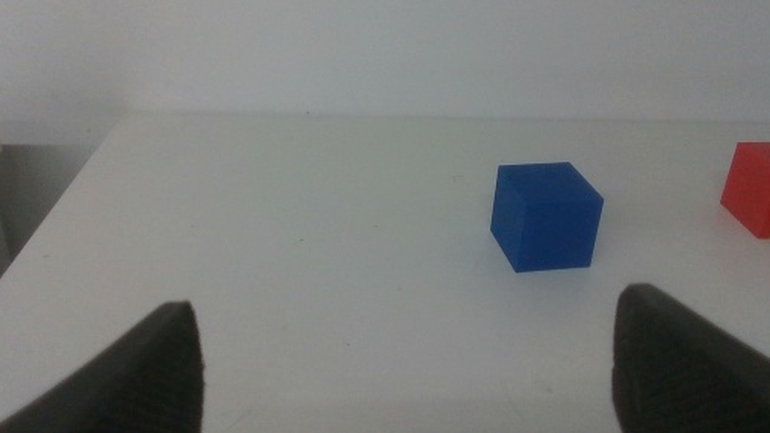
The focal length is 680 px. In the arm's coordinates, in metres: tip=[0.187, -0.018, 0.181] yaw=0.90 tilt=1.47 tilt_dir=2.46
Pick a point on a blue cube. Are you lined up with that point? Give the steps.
Blue cube: at (546, 215)
Where the gripper would land, going straight down: below the picture
Gap right in the picture ~ 0.100 m
Gap up in the picture ~ 0.272 m
Picture right, in the arm's axes = (cos(yaw), sin(yaw)) = (cos(0.90), sin(0.90)) = (0.622, 0.783)
Picture up, in the arm's axes = (-sin(yaw), cos(yaw)) = (-0.783, 0.622)
Move = gap right * picture right + gap up * picture up = 0.100 * (0.622, 0.783) + 0.272 * (-0.783, 0.622) = (-0.151, 0.247) m
New position = tip + move = (0.187, -0.018) + (-0.151, 0.247) = (0.036, 0.229) m
Distance to move = sqrt((-0.151)**2 + 0.247**2) = 0.289 m
Lined up (within 0.02 m)? 0.289 >= 0.02, so no
